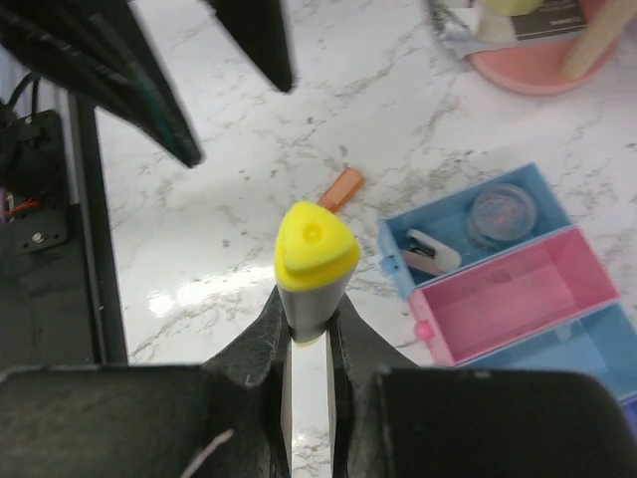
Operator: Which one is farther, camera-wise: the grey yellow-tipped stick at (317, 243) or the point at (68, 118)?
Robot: the point at (68, 118)
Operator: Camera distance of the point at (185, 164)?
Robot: approx. 166 millimetres
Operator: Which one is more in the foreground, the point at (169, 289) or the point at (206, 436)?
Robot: the point at (206, 436)
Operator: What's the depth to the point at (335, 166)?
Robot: approx. 481 millimetres
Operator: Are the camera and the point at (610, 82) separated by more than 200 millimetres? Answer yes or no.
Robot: yes
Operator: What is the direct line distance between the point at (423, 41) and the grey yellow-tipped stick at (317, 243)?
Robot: approx. 533 millimetres
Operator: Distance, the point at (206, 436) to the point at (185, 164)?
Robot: approx. 145 millimetres
